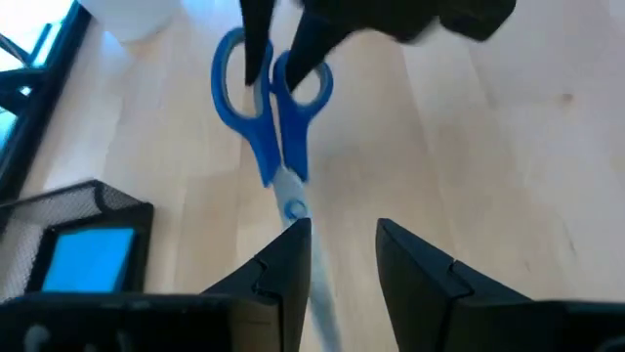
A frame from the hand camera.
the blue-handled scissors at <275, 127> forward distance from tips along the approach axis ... 8.3 cm
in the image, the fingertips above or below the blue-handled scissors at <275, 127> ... below
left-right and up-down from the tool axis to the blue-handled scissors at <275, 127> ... 3.3 cm to the left, 2.1 cm up
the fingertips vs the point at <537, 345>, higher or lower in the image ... higher
